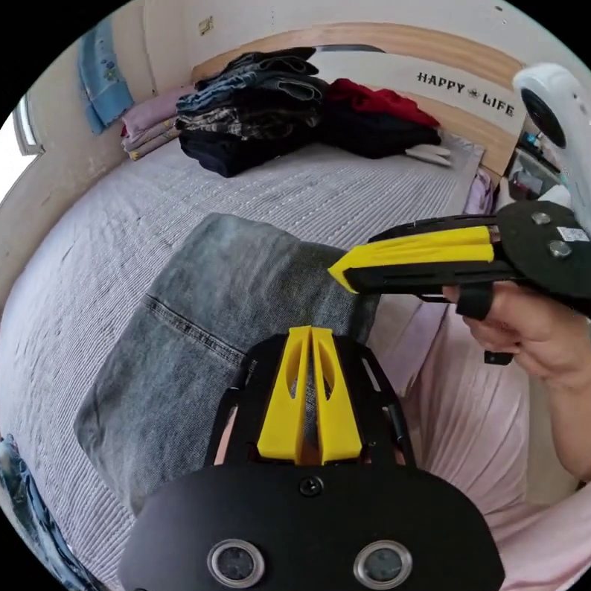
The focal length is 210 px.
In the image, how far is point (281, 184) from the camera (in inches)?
19.23

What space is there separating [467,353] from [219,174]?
30.26 inches

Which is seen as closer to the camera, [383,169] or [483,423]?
[483,423]

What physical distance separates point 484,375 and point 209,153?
84.2 centimetres

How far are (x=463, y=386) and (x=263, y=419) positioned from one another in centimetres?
30.2

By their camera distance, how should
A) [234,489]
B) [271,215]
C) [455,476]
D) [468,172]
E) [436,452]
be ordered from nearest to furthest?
[234,489] < [455,476] < [436,452] < [271,215] < [468,172]

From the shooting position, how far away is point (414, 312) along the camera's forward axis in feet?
0.89

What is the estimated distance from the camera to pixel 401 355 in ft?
0.80

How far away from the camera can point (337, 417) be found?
0.07 meters

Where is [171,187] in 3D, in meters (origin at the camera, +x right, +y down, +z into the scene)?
(-0.429, -0.378, 0.611)

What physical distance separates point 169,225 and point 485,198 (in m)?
0.94

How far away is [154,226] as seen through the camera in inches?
19.07

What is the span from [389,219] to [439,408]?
0.35 meters

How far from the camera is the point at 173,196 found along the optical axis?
568 mm

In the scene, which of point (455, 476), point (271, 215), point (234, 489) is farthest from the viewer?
point (271, 215)

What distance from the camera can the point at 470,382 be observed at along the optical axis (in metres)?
0.21

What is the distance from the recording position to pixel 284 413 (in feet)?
0.23

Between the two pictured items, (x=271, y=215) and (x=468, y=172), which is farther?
(x=468, y=172)

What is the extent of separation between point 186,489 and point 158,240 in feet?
1.75

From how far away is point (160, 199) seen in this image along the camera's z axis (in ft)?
1.90

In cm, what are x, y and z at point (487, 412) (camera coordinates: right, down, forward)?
(25.9, 15.1, 17.5)

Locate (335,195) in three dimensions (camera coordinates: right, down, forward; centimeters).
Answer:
(8.4, -22.4, 43.5)

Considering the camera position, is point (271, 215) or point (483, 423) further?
point (271, 215)
